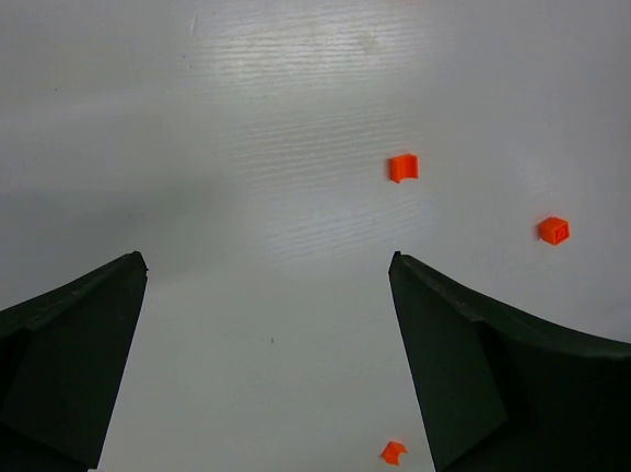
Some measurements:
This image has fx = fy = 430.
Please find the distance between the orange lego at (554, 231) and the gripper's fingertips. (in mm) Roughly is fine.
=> ~298 millimeters
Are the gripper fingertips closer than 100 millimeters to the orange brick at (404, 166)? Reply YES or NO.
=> NO
